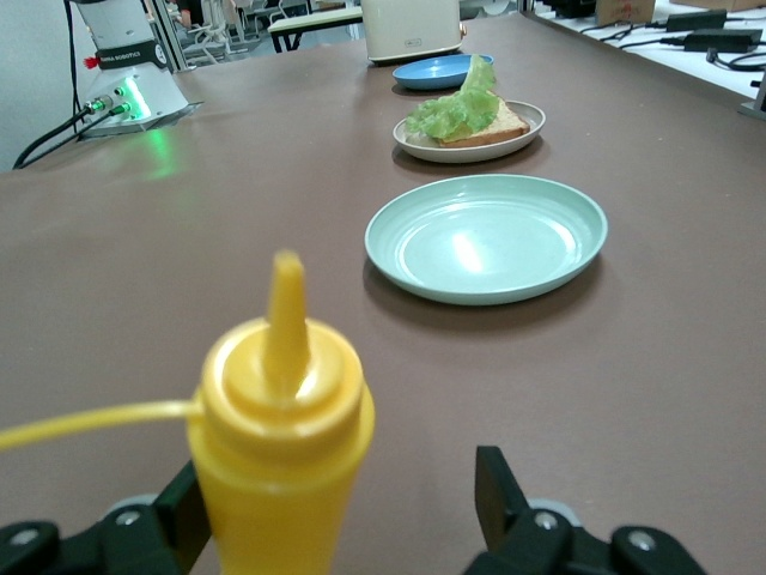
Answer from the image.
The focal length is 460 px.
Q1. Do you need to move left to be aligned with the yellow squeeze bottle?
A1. yes

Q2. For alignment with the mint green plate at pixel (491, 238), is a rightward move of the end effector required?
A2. yes

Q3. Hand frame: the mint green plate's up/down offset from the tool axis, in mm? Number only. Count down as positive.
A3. -75

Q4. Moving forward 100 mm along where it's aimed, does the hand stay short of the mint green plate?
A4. yes

